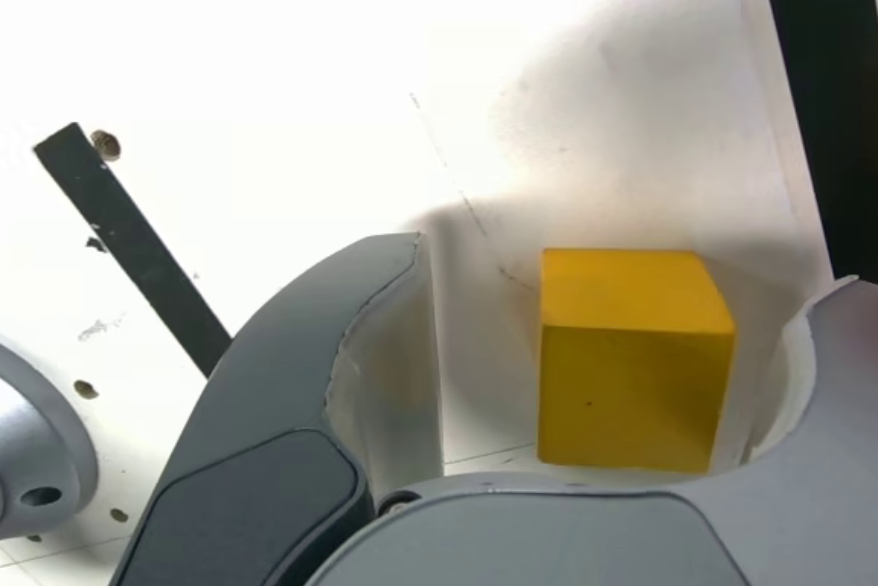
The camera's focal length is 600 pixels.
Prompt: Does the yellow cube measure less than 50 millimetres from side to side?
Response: yes

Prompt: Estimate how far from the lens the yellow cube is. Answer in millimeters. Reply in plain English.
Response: The depth is 127 millimetres.

